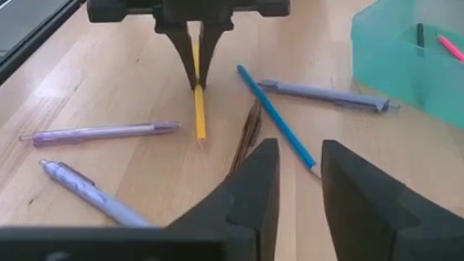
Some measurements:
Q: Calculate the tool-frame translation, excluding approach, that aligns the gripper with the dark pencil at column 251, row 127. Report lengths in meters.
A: Left: 0.024 m, down: 0.081 m
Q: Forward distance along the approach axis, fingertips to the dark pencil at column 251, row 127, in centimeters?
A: 21.2 cm
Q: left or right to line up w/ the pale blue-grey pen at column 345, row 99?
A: Right
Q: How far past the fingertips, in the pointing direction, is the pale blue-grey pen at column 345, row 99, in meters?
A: 0.239 m
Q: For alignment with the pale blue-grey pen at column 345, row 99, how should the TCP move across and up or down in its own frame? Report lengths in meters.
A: Right: 0.068 m, down: 0.064 m
